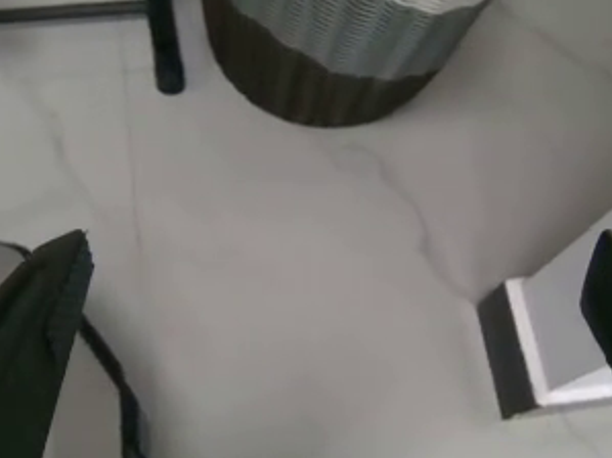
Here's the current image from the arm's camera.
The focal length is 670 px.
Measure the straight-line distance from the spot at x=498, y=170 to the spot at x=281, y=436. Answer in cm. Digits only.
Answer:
48.6
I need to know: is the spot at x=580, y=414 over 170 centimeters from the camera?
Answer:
nope
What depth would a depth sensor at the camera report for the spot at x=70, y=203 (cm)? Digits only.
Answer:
85.7
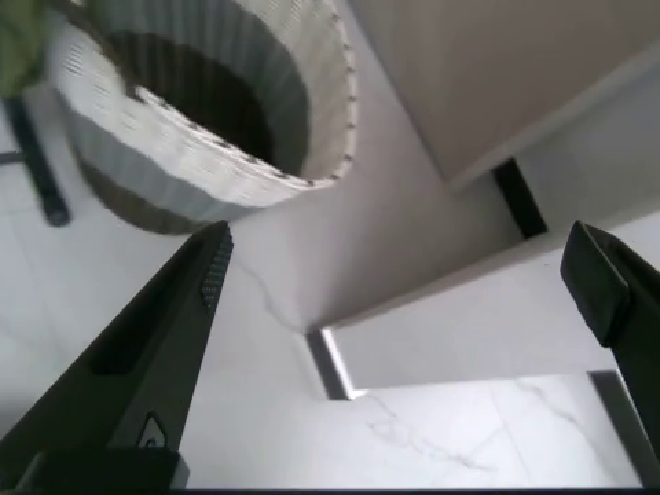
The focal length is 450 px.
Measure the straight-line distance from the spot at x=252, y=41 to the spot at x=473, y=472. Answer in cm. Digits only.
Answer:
106.8
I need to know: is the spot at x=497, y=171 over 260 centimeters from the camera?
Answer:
nope
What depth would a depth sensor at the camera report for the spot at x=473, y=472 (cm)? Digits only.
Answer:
107.0
